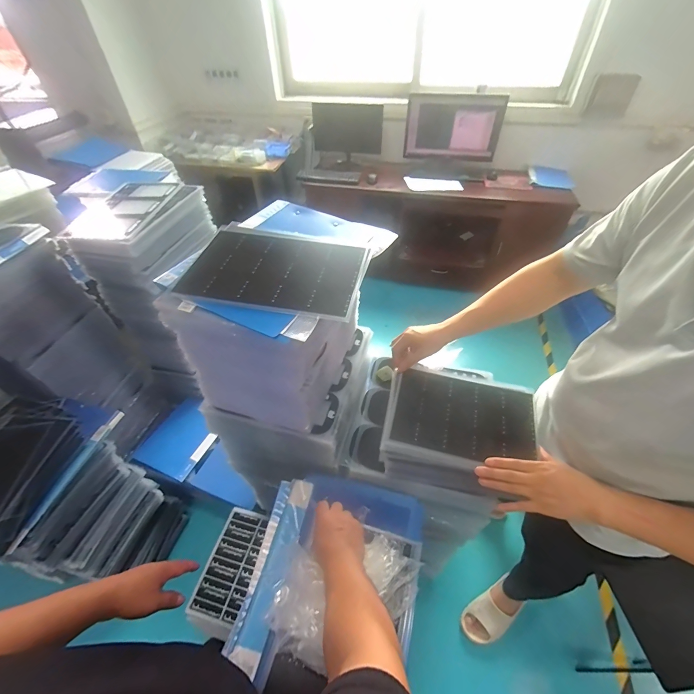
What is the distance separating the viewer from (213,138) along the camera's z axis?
2.170 metres

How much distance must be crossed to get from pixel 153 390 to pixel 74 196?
2.537ft

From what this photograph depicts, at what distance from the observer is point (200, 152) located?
2.021m

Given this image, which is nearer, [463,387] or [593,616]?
[463,387]

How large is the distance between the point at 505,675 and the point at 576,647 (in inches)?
9.29

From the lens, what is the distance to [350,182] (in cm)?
198.5

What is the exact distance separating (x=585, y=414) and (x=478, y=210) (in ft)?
5.660

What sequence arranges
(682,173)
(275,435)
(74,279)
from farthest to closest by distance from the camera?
(74,279)
(275,435)
(682,173)

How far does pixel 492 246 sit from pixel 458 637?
187.6 centimetres

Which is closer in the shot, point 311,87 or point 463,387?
point 463,387

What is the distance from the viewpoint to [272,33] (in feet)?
6.176

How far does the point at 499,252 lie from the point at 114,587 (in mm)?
2172

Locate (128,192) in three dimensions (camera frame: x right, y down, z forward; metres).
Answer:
(-0.726, -0.513, 1.129)

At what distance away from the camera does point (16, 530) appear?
0.737 meters

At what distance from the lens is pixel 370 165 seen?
2.088 metres

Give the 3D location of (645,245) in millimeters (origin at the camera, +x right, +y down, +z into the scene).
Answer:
(402, -137, 458)

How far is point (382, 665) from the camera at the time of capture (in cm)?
31.5

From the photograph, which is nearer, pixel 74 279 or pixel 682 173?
pixel 682 173

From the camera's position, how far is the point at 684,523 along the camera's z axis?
429mm

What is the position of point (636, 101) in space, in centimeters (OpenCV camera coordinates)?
(145.3, -123.2, 170.9)

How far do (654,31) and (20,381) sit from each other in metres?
2.856

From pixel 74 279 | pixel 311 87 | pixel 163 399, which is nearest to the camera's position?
pixel 74 279

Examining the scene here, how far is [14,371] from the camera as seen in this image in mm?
920
